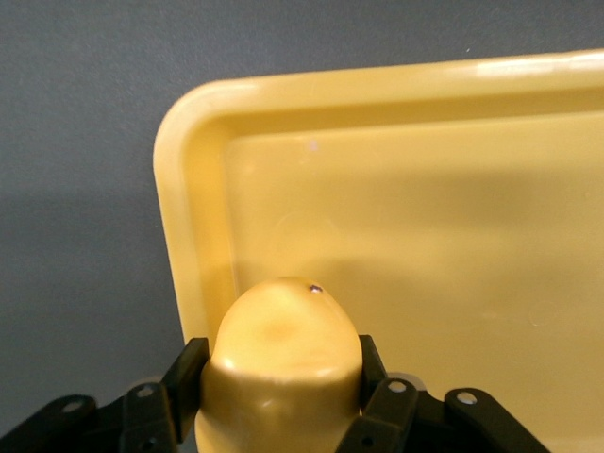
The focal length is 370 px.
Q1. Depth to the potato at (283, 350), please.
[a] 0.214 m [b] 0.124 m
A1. b

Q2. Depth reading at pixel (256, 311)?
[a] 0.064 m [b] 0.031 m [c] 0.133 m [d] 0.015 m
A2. c

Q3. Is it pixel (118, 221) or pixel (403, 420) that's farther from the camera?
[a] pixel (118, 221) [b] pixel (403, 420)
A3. a

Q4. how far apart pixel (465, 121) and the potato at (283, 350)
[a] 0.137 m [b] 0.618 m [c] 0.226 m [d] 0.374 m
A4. a

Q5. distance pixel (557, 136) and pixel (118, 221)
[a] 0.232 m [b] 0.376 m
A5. a

